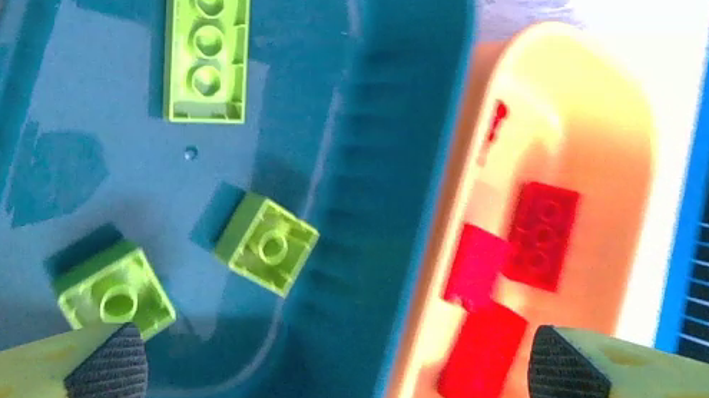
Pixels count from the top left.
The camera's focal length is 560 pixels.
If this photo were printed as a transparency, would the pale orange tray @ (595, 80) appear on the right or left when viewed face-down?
left

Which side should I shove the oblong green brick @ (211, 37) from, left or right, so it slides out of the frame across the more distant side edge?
left

